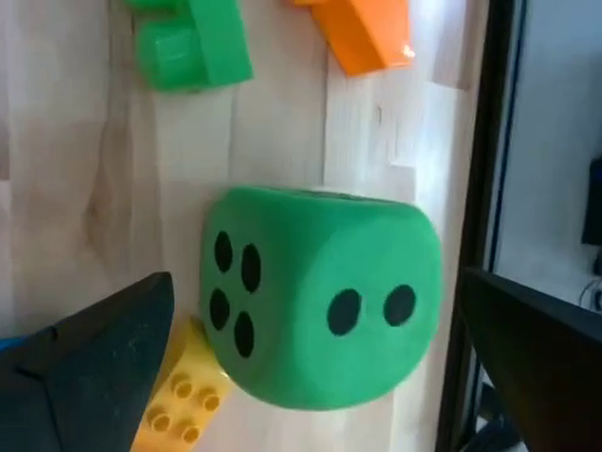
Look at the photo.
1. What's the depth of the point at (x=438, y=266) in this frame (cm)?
About 16.9 centimeters.
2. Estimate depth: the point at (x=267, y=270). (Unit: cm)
About 14.1 centimeters.
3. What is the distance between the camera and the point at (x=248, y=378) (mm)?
About 151 millimeters.
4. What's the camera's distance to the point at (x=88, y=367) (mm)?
About 67 millimeters.
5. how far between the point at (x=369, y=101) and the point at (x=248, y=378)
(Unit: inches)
About 6.5 inches.
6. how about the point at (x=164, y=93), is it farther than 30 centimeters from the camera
No.
